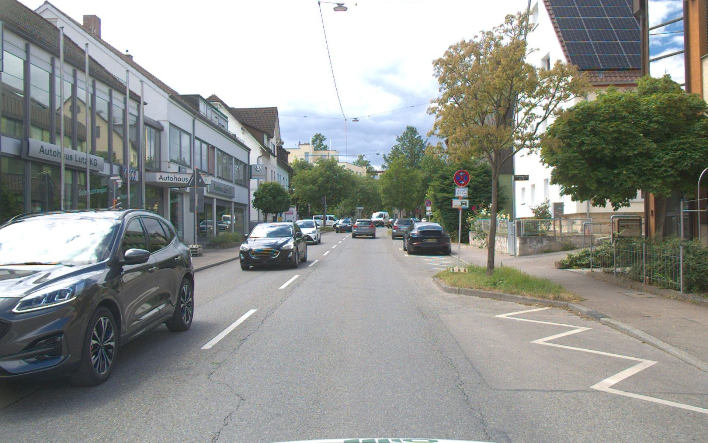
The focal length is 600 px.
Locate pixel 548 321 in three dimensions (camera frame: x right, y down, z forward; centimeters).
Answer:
(277, 145, 877)

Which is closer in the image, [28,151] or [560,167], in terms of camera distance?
[560,167]

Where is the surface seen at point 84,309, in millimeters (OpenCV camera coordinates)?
(-2478, 787, 5356)

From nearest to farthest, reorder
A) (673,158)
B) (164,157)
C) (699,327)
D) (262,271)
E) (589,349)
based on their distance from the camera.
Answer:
(589,349)
(699,327)
(673,158)
(262,271)
(164,157)

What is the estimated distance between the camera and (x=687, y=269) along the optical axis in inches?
429

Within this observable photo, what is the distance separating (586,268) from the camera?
1647 cm

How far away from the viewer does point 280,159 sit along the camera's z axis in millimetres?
67402

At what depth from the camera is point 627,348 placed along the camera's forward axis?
6.96 metres

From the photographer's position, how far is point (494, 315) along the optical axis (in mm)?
9336

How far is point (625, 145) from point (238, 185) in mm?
37452

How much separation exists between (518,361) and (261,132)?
183 feet

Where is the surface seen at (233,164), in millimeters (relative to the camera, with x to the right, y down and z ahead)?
(-9652, -3865, 45566)

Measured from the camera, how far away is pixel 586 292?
37.3 feet

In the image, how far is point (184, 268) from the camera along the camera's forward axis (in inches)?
327

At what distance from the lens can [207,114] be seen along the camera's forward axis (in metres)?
41.1

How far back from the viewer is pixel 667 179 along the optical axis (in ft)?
42.1

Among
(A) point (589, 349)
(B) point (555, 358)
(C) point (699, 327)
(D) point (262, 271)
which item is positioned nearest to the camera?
(B) point (555, 358)

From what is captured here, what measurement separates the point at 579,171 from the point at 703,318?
206 inches

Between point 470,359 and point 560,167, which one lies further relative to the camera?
point 560,167

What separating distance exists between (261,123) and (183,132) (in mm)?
29289

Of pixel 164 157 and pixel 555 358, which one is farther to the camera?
pixel 164 157

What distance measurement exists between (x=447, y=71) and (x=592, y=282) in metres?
5.49

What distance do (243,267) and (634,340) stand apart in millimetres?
13329
